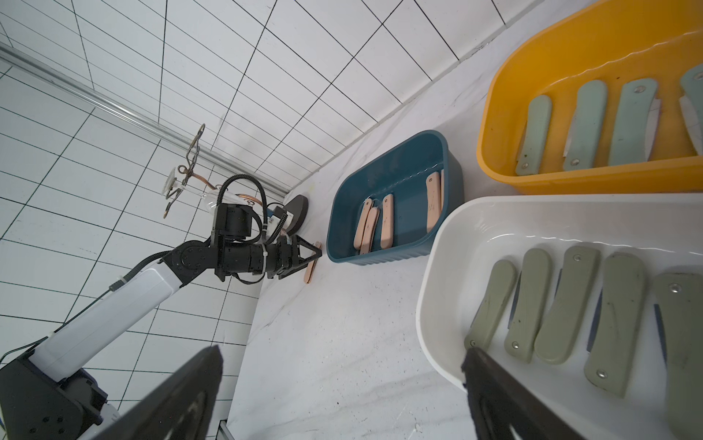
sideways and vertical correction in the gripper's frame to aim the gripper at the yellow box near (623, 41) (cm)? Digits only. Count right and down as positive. +27, -12
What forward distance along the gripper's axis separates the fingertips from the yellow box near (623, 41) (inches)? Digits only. 9
